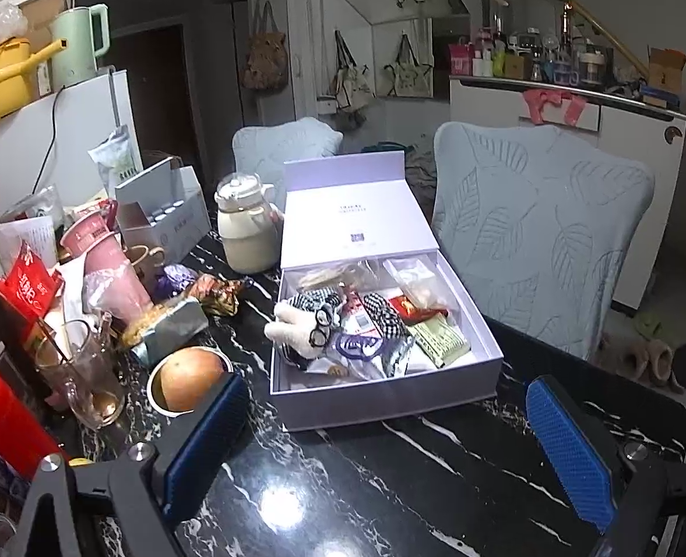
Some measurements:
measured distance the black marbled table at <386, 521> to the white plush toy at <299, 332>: 19.6 centimeters
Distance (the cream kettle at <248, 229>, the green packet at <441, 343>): 33.8 centimeters
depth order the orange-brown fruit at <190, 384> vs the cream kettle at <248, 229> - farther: the cream kettle
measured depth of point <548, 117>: 122.8 centimeters
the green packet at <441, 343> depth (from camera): 38.8 centimeters
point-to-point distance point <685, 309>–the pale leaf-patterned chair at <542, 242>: 163.0 centimeters
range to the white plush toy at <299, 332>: 35.0 centimeters
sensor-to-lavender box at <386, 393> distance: 31.4 centimeters
